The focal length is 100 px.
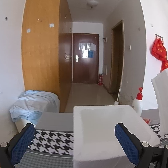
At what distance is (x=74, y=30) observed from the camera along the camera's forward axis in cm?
336.0

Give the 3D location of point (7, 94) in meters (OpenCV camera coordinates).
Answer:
(-0.908, 0.096, 0.887)

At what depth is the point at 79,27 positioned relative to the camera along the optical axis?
3.338 metres

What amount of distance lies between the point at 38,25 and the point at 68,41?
4.307 ft

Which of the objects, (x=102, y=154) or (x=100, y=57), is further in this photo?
(x=100, y=57)

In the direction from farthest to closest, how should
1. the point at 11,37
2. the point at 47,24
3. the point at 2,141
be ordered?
the point at 47,24 → the point at 11,37 → the point at 2,141

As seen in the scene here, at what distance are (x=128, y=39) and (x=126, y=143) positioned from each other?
2.035 metres

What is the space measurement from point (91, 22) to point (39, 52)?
9.984 ft

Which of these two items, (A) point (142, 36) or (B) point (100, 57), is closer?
(A) point (142, 36)

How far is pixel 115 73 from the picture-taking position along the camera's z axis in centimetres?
273.8

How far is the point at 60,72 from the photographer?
1.456 meters

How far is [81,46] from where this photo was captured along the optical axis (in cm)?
353.8

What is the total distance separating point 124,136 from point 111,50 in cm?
288.3

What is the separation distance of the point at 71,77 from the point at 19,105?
8.470ft

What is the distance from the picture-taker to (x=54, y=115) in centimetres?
48.1

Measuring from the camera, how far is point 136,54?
1.430m

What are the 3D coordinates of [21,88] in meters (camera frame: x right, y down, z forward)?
(-0.922, 0.042, 1.218)

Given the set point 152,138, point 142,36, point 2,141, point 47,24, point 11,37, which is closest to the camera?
point 152,138

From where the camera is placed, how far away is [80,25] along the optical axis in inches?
130.74

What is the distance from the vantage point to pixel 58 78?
132.3cm

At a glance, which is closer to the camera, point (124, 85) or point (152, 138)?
point (152, 138)

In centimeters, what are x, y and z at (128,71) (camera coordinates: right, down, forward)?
(88.0, -26.5, 177.6)

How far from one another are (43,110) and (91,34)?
11.219ft
